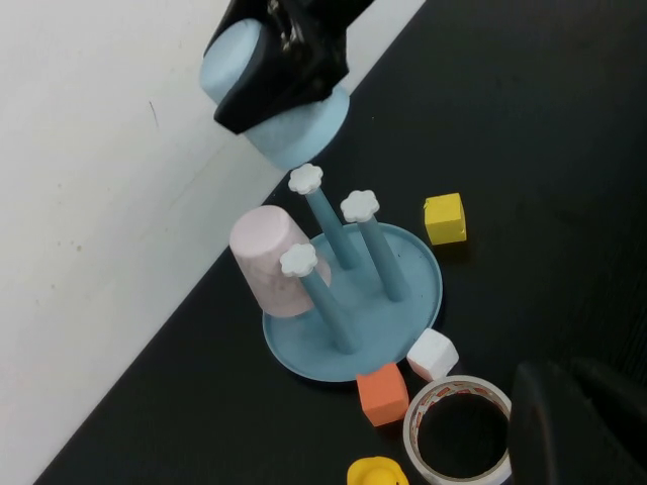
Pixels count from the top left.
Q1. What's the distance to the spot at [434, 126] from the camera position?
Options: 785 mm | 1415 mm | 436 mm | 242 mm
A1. 785 mm

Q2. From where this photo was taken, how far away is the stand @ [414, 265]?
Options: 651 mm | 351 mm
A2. 651 mm

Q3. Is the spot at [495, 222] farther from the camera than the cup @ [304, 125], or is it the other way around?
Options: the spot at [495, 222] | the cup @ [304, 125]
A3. the spot at [495, 222]

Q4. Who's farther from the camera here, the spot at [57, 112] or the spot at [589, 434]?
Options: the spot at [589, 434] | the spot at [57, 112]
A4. the spot at [57, 112]

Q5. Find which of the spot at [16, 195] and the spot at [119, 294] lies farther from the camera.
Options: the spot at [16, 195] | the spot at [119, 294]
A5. the spot at [119, 294]

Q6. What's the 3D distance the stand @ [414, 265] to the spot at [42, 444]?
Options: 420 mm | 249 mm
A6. 420 mm

